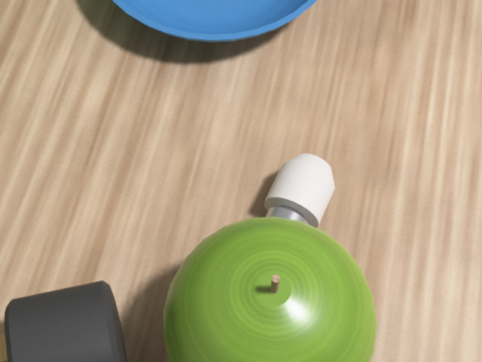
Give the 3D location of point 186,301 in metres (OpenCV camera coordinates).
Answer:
(-0.018, 0.039, 0.271)

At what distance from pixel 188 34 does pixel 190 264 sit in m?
0.122

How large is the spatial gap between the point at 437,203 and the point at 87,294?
154mm

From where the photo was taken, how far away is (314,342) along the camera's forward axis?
259mm

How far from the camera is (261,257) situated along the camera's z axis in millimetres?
268

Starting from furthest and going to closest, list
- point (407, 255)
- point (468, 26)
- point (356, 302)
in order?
point (468, 26) → point (407, 255) → point (356, 302)

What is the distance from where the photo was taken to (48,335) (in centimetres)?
27.9

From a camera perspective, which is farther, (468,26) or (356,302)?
(468,26)

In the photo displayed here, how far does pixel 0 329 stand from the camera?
325 mm

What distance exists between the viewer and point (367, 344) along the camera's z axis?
10.76 inches

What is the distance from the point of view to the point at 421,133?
36.9 centimetres

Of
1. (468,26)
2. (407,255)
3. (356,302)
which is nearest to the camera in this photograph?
(356,302)

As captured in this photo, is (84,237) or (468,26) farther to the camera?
(468,26)

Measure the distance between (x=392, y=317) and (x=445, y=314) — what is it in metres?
0.022

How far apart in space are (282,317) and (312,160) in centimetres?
9.5

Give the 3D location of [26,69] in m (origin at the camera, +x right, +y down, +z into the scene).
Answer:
(-0.099, -0.052, 0.381)

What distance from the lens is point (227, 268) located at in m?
0.268

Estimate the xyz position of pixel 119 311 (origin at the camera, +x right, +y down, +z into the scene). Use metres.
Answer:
(-0.048, 0.052, 0.329)

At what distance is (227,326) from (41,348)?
66 mm

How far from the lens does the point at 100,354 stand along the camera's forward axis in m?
0.278

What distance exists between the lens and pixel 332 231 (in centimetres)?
34.7

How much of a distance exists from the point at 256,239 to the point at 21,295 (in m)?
0.113
